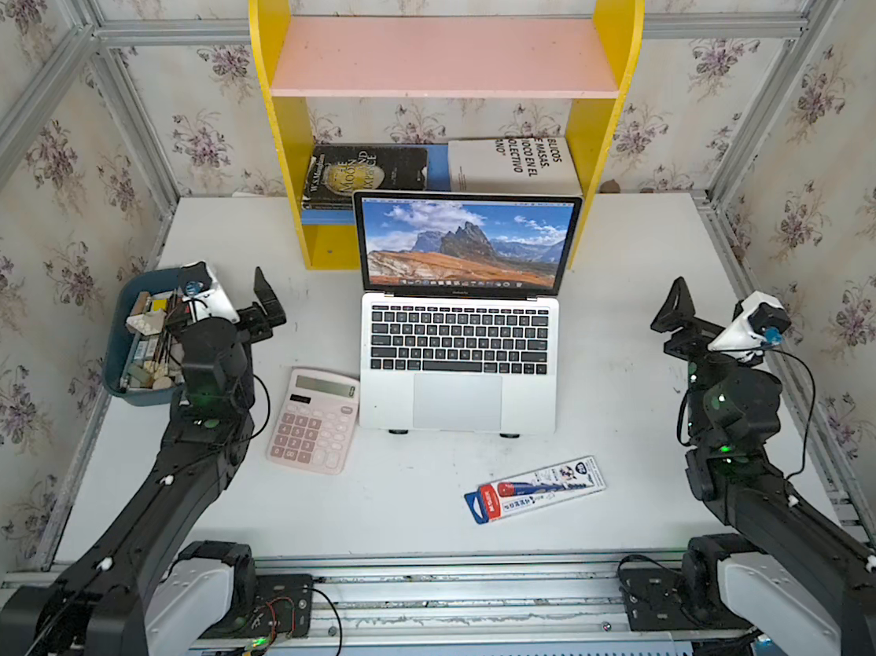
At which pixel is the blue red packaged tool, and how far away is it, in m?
(553, 484), 0.836 m
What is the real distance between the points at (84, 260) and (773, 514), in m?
1.03
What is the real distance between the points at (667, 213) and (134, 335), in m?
1.09
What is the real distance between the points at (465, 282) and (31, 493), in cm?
69.7
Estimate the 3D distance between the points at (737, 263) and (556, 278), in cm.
53.3
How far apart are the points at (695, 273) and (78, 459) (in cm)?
113.2
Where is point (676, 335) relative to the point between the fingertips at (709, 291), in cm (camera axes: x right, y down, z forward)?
-6.5, 5.4, -4.5
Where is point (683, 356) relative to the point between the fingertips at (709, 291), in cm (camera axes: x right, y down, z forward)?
-5.0, 8.3, -3.3
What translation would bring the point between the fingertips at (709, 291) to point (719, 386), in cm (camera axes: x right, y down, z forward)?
-6.5, 9.4, -15.4
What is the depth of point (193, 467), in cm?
55.5
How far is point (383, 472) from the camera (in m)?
0.87
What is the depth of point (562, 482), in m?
0.84
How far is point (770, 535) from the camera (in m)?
0.56
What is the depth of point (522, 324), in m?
0.89
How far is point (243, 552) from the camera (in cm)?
66.6
